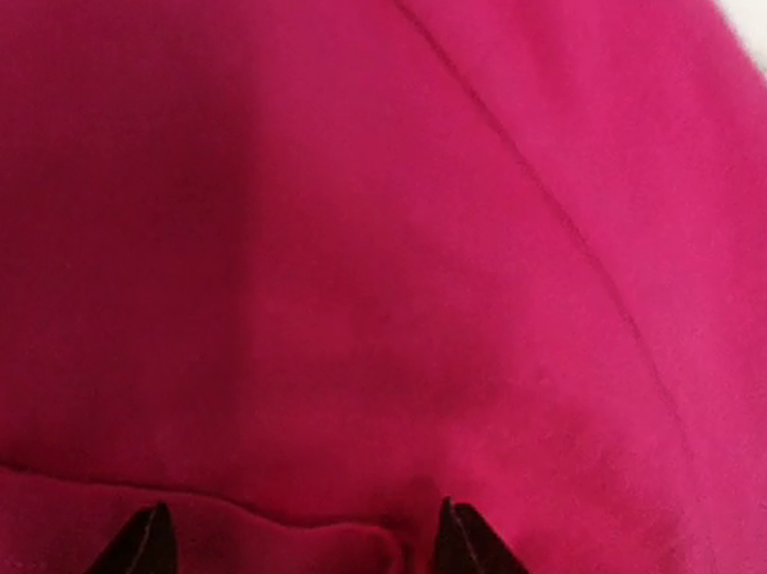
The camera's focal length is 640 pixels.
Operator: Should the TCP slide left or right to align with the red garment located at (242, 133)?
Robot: left
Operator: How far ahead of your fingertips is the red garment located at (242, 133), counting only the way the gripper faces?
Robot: about 37 mm
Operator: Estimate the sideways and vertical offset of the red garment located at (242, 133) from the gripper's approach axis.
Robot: left by 10 mm; up by 54 mm
